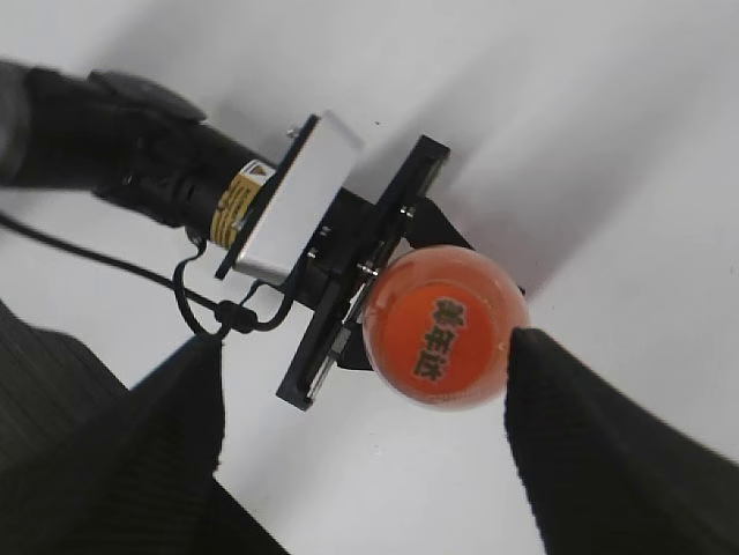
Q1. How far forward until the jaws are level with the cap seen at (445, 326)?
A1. Approx. 24 mm.

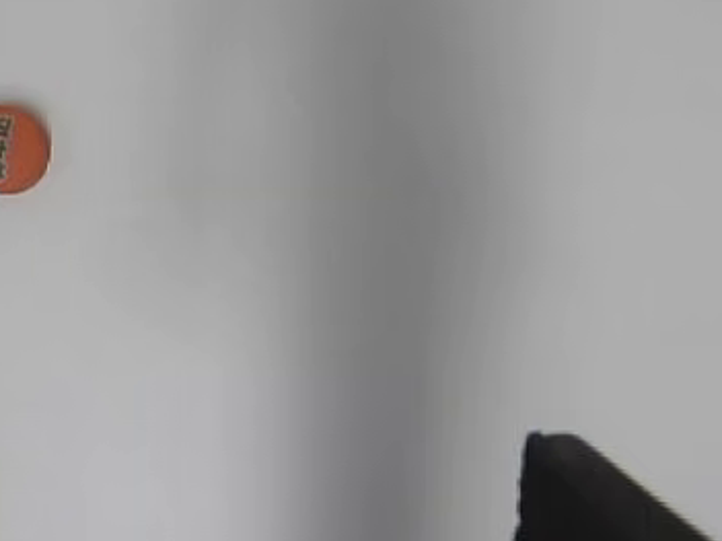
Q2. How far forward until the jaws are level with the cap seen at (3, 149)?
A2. Approx. 221 mm.

